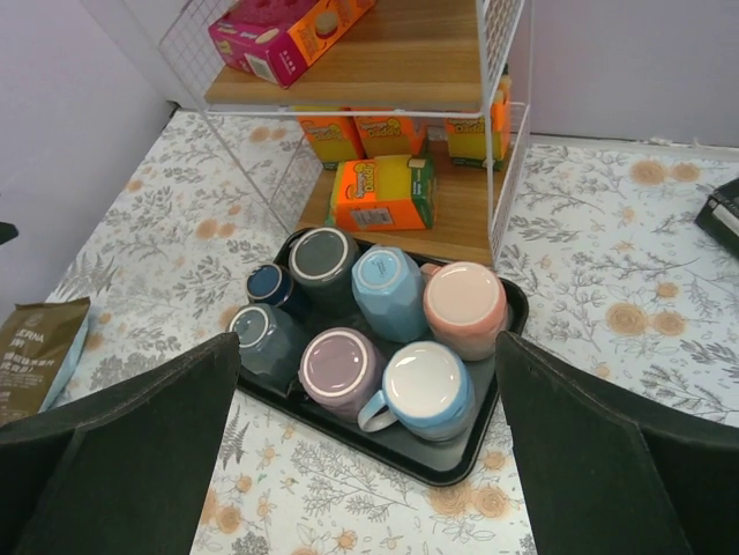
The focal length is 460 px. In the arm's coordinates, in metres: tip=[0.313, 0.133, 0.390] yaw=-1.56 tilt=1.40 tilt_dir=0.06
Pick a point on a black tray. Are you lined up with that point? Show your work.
Black tray: pixel (445, 463)
Where the gripper would land if lowered vertically: (471, 474)
Offset right in the picture ≈ -0.028 m
Offset up in the picture ≈ 0.014 m
Picture right, in the arm's axes = (cos(yaw), sin(yaw)) = (cos(-1.56), sin(-1.56)) = (0.011, -1.000)
Picture up, in the arm's axes = (-sin(yaw), cos(yaw)) = (1.000, 0.011)
Move = offset right * picture right + offset up * picture up = -0.028 * (0.011, -1.000) + 0.014 * (1.000, 0.011) = (0.014, 0.028) m
Goal = tip + move = (0.313, 0.133) + (0.014, 0.028) = (0.327, 0.161) m
Distance to move = sqrt(0.014^2 + 0.028^2) = 0.031 m
Lined up (within 0.02 m)? 0.031 >= 0.02, so no
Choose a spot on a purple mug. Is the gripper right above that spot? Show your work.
Purple mug: pixel (342, 367)
Where the gripper would land if lowered vertically: (471, 474)
Offset right in the picture ≈ -0.114 m
Offset up in the picture ≈ 0.098 m
Picture right, in the arm's axes = (cos(yaw), sin(yaw)) = (cos(-1.56), sin(-1.56)) = (0.011, -1.000)
Picture up, in the arm's axes = (-sin(yaw), cos(yaw)) = (1.000, 0.011)
Move = offset right * picture right + offset up * picture up = -0.114 * (0.011, -1.000) + 0.098 * (1.000, 0.011) = (0.097, 0.115) m
Goal = tip + move = (0.313, 0.133) + (0.097, 0.115) = (0.410, 0.248) m
Distance to move = sqrt(0.097^2 + 0.115^2) = 0.150 m
Lined up (within 0.02 m)? 0.150 >= 0.02, so no
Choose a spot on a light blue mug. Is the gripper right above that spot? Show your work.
Light blue mug: pixel (386, 276)
Where the gripper would land if lowered vertically: (471, 474)
Offset right in the picture ≈ -0.060 m
Offset up in the picture ≈ 0.182 m
Picture right, in the arm's axes = (cos(yaw), sin(yaw)) = (cos(-1.56), sin(-1.56)) = (0.011, -1.000)
Picture up, in the arm's axes = (-sin(yaw), cos(yaw)) = (1.000, 0.011)
Move = offset right * picture right + offset up * picture up = -0.060 * (0.011, -1.000) + 0.182 * (1.000, 0.011) = (0.181, 0.062) m
Goal = tip + move = (0.313, 0.133) + (0.181, 0.062) = (0.494, 0.195) m
Distance to move = sqrt(0.181^2 + 0.062^2) = 0.191 m
Lined up (within 0.02 m)? 0.191 >= 0.02, so no
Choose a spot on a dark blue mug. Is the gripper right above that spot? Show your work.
Dark blue mug: pixel (270, 283)
Where the gripper would land if lowered vertically: (471, 474)
Offset right in the picture ≈ -0.210 m
Offset up in the picture ≈ 0.212 m
Picture right, in the arm's axes = (cos(yaw), sin(yaw)) = (cos(-1.56), sin(-1.56)) = (0.011, -1.000)
Picture up, in the arm's axes = (-sin(yaw), cos(yaw)) = (1.000, 0.011)
Move = offset right * picture right + offset up * picture up = -0.210 * (0.011, -1.000) + 0.212 * (1.000, 0.011) = (0.210, 0.212) m
Goal = tip + move = (0.313, 0.133) + (0.210, 0.212) = (0.523, 0.345) m
Distance to move = sqrt(0.210^2 + 0.212^2) = 0.298 m
Lined up (within 0.02 m)? 0.298 >= 0.02, so no
